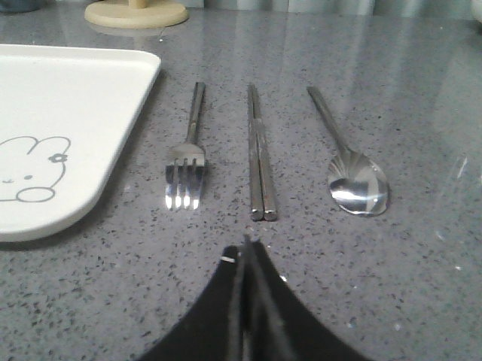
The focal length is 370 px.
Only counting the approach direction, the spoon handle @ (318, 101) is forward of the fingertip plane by 232 mm.
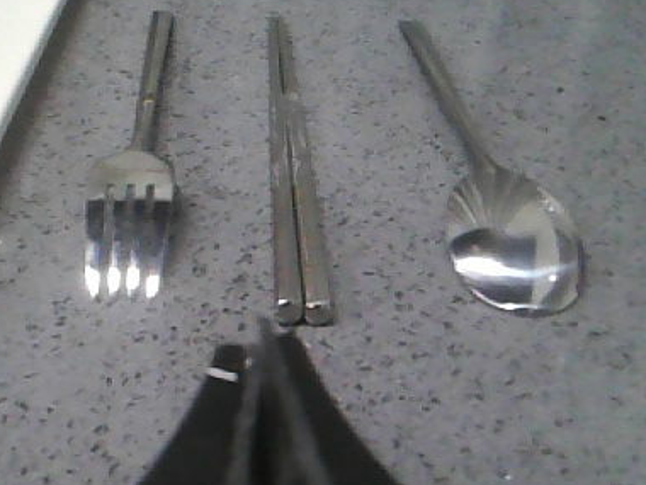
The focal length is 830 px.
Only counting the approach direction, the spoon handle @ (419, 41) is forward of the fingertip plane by 246 mm.
